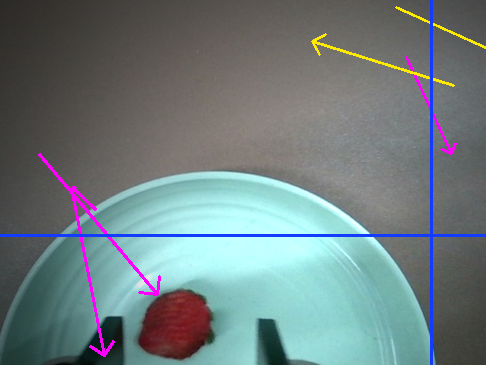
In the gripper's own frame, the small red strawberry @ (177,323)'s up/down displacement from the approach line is 0.4 inches up.
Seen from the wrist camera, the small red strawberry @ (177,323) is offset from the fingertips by 0.2 inches left.
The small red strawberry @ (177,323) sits 6.6 inches from the camera.
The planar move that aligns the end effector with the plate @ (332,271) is 2.7 inches right and 1.0 inches up.
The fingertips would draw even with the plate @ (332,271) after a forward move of 1.2 inches.
